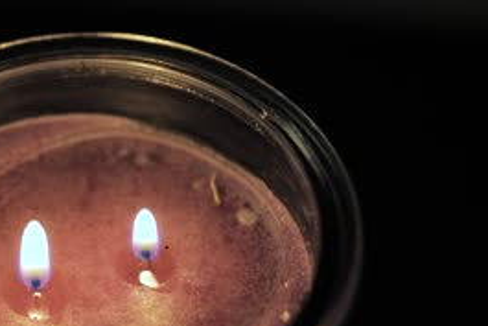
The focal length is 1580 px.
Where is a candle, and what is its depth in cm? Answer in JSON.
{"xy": [94, 269], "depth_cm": 31.0}
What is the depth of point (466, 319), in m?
0.373
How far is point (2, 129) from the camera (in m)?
0.337
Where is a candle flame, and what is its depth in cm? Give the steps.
Location: (34, 256)
Endpoints: (34, 220), (35, 290)
Span in pixels = sqrt((35 - 34)^2 + (290 - 220)^2) = 70 px
True span ≈ 1.3 cm
Depth = focal length * true span / span in pixels = 1580 * 1.3 / 70 = 29.3 cm
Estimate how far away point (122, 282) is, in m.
0.307
